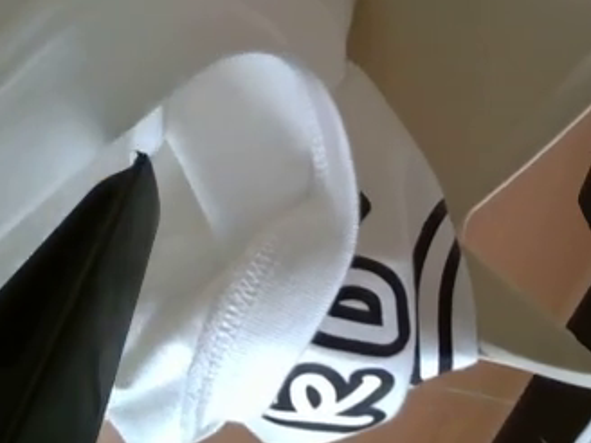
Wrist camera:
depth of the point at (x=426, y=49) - 30.4 centimetres
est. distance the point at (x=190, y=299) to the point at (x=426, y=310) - 6.9 centimetres
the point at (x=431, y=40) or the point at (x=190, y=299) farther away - the point at (x=431, y=40)
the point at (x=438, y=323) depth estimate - 17.2 centimetres
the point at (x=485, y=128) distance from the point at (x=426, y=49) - 7.5 centimetres
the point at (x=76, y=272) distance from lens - 11.0 centimetres
